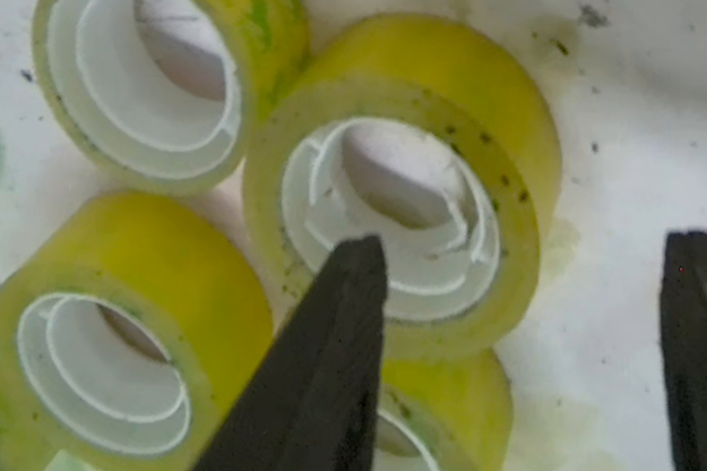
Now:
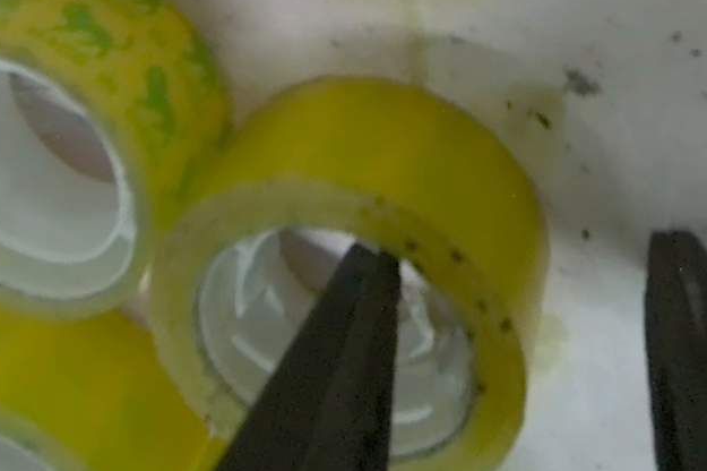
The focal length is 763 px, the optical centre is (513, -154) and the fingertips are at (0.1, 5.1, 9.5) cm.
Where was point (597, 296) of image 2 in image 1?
[604, 202]
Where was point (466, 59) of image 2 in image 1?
out of view
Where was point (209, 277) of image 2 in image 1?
[291, 166]
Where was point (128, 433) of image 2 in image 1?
[213, 309]
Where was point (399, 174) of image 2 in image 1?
[445, 76]
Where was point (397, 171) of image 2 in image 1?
[443, 73]
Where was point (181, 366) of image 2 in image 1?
[263, 244]
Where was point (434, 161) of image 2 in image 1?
[472, 71]
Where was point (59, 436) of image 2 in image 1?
[161, 304]
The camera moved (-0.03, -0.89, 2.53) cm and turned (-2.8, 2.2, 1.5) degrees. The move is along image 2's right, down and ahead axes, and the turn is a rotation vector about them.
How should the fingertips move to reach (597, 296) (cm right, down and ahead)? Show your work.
Same point in image 1: (604, 202)
Lens distortion: small
With the camera's turn undone = (604, 202) rotated by (2.8, -2.2, -1.5) degrees = (581, 154)
Shift in y = 154 - 296 = -142 px
Pixels from centre = 154 - (-154) = 308 px
Depth = (focal length * move down - pixels from centre * move ahead) / shift = (763 * (-0.89) - 308 * 2.53) / (-142) = (-679.07 - 779.24) / (-142) = -1458.31 / (-142) = 10.3 cm
Right of the camera ~ 1.1 cm
Down from the camera ~ 5.7 cm
Offset = (right, down, depth) - fingertips = (1.1, 5.7, 10.3) - (0.1, 5.1, 9.5) = (1.0, 0.6, 0.8) cm
Would closing now pinch that exact spot? yes
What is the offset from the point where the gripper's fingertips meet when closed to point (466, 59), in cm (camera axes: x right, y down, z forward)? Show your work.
Same point in image 1: out of view, so can't triangulate
Depth by eye ~ 9.7 cm
Right of the camera ~ -0.6 cm
Down from the camera ~ 2.5 cm
Offset = (right, down, depth) - fingertips = (-0.6, 2.5, 9.7) - (0.1, 5.1, 9.5) = (-0.7, -2.6, 0.2) cm
Would closing now pinch that exact spot? no
